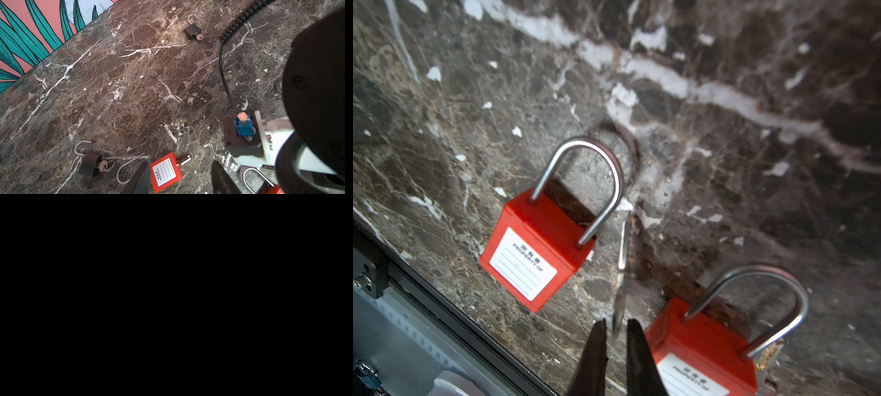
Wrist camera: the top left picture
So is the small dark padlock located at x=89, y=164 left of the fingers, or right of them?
Left.
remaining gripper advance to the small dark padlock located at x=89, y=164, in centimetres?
~9.2 centimetres.
